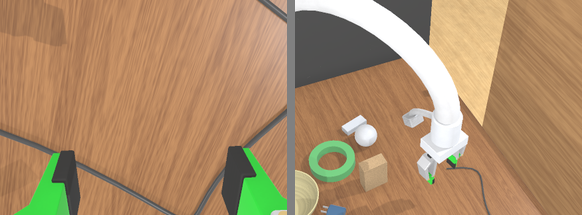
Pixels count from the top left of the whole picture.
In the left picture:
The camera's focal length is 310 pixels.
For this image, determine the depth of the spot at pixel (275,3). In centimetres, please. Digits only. 21.0
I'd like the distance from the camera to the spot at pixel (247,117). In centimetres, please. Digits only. 25.5
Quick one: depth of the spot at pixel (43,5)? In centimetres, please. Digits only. 20.3
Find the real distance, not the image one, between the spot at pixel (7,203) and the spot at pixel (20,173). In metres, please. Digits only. 0.041
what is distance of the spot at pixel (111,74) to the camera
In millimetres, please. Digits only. 230
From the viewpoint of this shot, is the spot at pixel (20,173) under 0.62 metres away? yes
